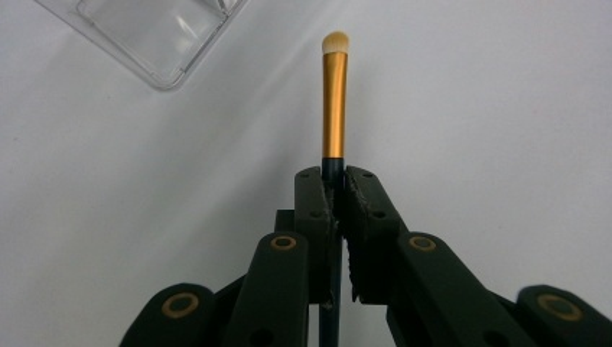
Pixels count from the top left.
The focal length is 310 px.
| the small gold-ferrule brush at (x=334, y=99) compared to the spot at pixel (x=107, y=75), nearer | small gold-ferrule brush at (x=334, y=99) |
